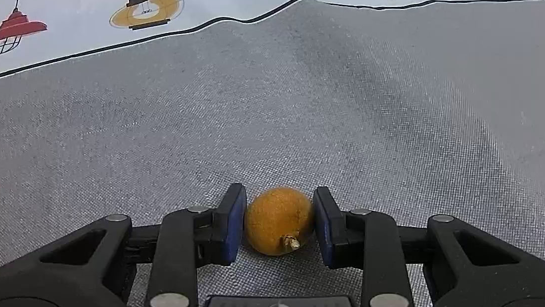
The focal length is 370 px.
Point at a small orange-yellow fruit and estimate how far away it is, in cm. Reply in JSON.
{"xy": [279, 220], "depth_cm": 12.5}
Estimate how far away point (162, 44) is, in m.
0.26
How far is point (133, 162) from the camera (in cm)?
17.5
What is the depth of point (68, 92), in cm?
21.8
